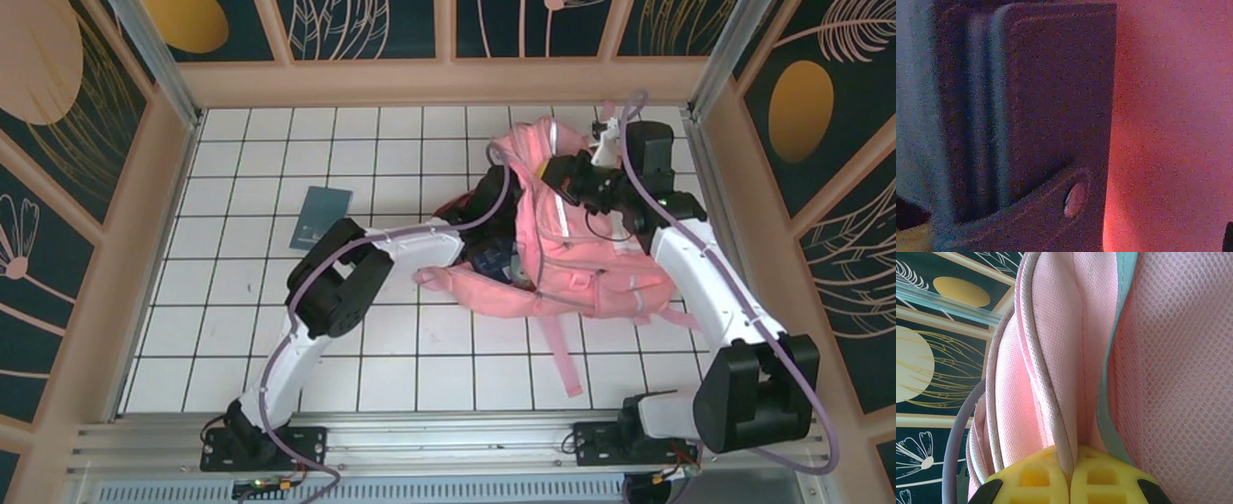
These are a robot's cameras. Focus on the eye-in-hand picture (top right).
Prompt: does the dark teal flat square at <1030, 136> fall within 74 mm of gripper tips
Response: yes

